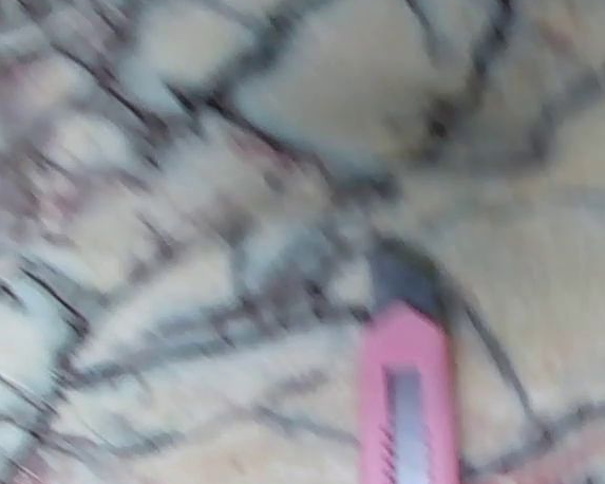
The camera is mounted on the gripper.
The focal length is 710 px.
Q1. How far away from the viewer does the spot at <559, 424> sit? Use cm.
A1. 19 centimeters

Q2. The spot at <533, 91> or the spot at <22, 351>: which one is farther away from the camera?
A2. the spot at <22, 351>

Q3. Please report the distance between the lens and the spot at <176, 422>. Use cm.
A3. 22 centimeters

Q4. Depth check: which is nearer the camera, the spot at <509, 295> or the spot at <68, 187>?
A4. the spot at <509, 295>

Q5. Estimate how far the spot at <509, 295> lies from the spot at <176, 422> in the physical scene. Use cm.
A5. 11 centimeters

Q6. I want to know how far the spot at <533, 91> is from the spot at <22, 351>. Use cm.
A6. 19 centimeters

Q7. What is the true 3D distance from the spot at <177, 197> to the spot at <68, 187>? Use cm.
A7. 4 centimeters

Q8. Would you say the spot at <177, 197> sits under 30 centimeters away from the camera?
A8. yep

